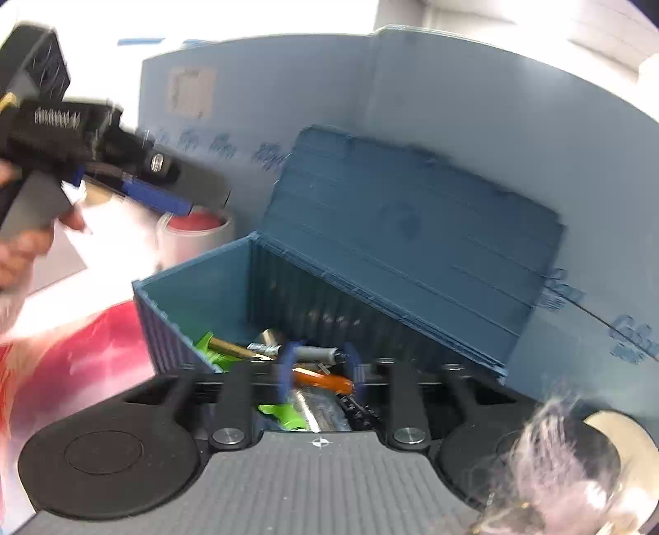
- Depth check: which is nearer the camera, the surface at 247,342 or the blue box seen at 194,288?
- The blue box seen at 194,288
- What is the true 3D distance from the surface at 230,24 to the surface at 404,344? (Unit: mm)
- 2425 millimeters
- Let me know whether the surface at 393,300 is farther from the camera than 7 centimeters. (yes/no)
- Yes
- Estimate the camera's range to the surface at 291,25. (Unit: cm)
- 187.0 centimeters
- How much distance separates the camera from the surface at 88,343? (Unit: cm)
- 22.1 centimeters
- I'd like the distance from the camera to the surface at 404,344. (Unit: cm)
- 17.6 centimeters
